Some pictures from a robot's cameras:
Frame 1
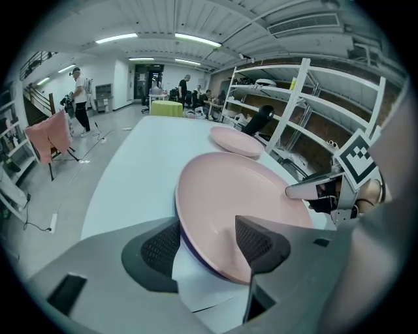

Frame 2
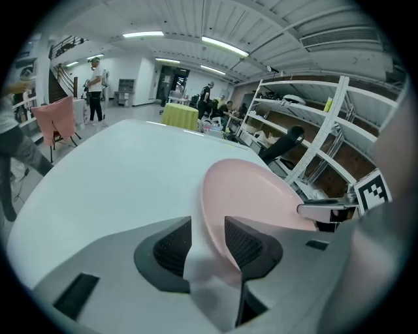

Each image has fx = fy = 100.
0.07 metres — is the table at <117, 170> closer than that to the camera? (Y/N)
N

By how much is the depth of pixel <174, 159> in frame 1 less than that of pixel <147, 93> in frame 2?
4.041 metres

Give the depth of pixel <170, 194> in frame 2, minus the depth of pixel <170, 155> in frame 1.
-0.126 metres

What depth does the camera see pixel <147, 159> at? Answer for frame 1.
0.239 metres

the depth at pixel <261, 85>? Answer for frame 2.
1.851 metres

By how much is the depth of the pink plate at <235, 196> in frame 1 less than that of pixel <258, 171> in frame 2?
0.064 metres

